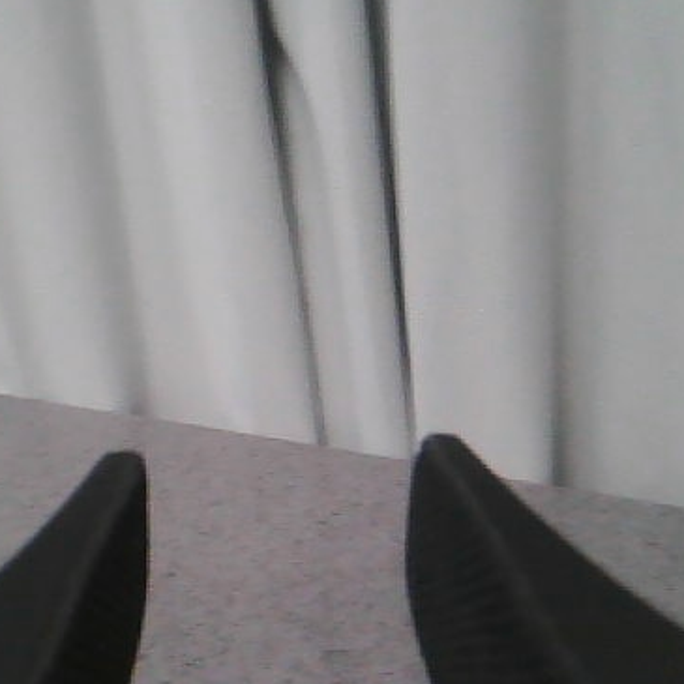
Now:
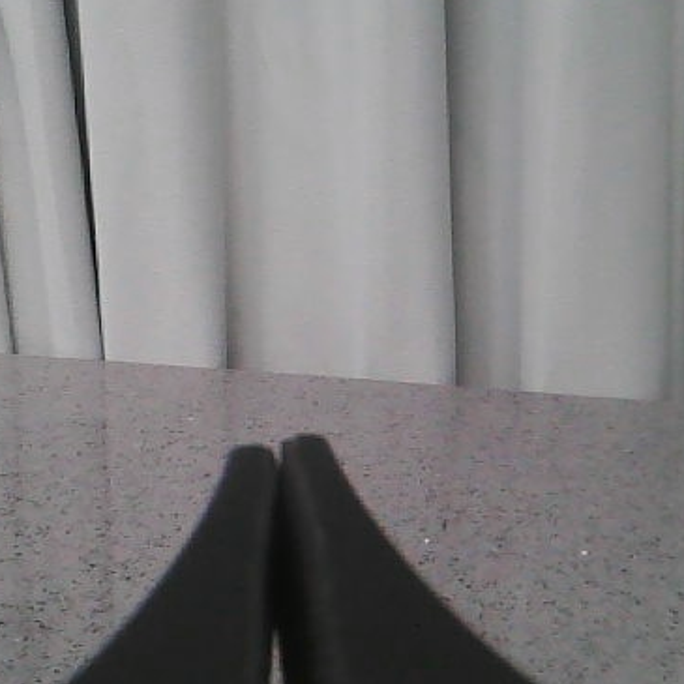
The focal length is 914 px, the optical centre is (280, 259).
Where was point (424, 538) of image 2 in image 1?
out of view
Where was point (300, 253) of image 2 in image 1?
[650, 366]
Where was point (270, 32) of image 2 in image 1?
[618, 115]
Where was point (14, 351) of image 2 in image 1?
[322, 439]
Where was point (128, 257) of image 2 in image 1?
[445, 361]
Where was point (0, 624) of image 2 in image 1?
out of view
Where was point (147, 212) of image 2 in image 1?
[467, 316]
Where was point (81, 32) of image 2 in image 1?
[395, 126]
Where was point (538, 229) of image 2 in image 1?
out of view
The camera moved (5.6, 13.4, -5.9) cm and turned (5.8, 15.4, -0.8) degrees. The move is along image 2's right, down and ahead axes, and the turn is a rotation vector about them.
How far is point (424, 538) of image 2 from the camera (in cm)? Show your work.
Match in image 1: out of view, so can't triangulate
Depth ~ 45.0 cm
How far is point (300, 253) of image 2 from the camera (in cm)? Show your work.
Match in image 1: (650, 366)
Lens distortion: small
With the camera's turn undone = (650, 366) rotated by (-5.8, -15.4, 0.8) degrees = (388, 455)
Shift in y = 455 - 253 = 202 px
Pixels from centre = 455 - 259 = 196 px
Depth = (focal length * move down - pixels from centre * move ahead) / shift = (914 * 13.4 - 196 * (-5.9)) / 202 = (12247.6 - (-1156.4)) / 202 = 13404 / 202 = 66.4 cm
